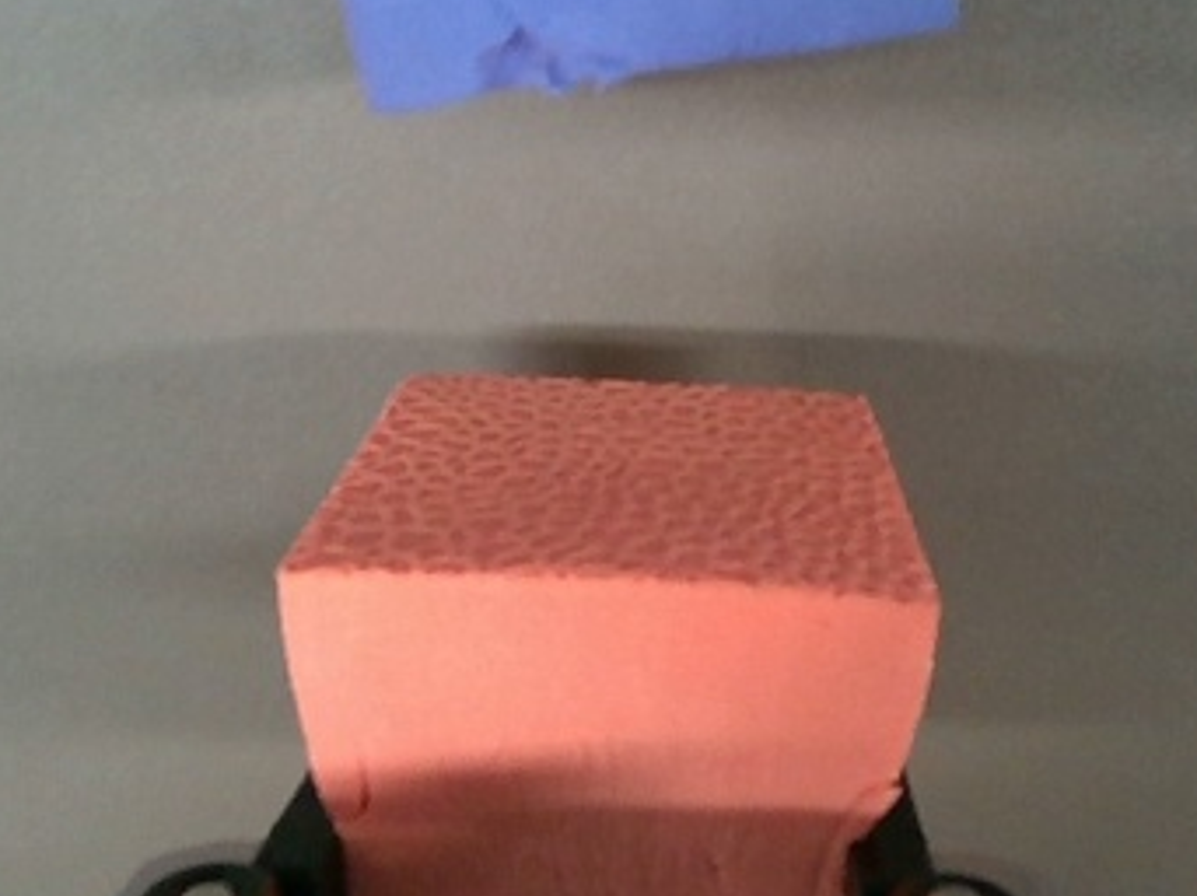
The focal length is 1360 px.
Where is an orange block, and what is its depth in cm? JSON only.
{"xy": [614, 624], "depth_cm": 12.4}
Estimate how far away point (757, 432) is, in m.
0.161
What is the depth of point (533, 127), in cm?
19.7
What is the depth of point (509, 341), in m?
0.207
